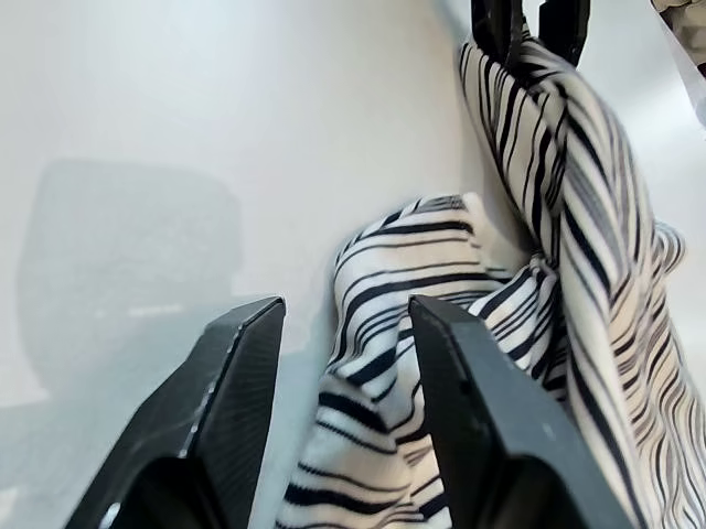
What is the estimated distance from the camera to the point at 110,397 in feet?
0.296

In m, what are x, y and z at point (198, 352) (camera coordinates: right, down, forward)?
(-0.032, 0.014, 0.069)

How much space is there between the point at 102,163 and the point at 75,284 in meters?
0.038

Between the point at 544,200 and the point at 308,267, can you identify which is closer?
the point at 308,267

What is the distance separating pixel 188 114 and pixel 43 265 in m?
0.066

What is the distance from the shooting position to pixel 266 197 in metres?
0.123

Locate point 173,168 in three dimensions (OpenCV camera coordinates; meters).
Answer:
(-0.059, -0.039, 0.111)

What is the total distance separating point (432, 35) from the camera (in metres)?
0.199

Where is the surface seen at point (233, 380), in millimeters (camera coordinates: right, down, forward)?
(-23, 19, 65)

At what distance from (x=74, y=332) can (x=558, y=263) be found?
18.6 cm

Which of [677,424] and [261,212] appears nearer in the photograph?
[261,212]

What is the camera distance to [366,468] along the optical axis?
0.335 feet

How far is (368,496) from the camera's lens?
102 mm

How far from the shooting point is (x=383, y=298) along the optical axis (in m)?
0.122

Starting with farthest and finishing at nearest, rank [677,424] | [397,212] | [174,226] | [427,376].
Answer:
[677,424]
[397,212]
[174,226]
[427,376]

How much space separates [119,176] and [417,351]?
103 mm

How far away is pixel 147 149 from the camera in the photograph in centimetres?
10.8

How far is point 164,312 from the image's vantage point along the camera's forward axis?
0.101 m

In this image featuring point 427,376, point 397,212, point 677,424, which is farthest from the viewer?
point 677,424

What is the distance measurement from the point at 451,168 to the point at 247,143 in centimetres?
10.4

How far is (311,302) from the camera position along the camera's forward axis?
121 mm

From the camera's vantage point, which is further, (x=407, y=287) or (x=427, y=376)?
(x=407, y=287)
